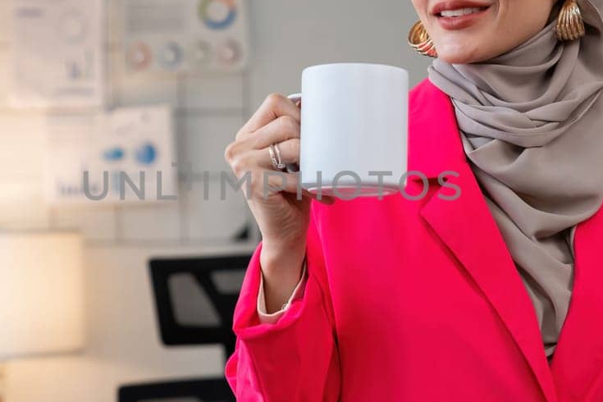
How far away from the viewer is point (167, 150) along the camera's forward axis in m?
2.95

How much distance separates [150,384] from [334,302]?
1143 millimetres

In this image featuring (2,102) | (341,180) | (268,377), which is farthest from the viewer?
(2,102)

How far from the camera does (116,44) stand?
2.97 metres

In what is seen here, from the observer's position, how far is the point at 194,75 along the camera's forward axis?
9.81ft

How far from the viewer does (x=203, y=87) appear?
2994 millimetres

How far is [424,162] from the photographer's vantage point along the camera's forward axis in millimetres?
1053

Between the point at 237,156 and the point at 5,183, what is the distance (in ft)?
7.08

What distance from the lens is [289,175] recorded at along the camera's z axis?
2.76ft

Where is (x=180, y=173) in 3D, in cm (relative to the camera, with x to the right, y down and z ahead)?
(-33, -8, 298)

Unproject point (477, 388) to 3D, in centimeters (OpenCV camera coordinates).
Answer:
(15, 16, 96)

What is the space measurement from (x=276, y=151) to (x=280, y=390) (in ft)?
0.71

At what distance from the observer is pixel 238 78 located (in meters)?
3.01

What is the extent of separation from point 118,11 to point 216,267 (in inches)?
43.3

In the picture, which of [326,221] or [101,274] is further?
[101,274]

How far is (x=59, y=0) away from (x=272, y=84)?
0.62m

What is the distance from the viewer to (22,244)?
256 centimetres

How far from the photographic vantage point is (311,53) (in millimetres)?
3052

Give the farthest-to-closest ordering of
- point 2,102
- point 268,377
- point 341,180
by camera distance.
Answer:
1. point 2,102
2. point 268,377
3. point 341,180

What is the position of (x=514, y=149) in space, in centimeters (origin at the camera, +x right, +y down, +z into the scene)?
(21, -5, 106)

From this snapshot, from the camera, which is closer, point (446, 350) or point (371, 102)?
point (371, 102)

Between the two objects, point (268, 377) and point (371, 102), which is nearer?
point (371, 102)

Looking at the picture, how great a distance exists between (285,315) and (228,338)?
1.23 m
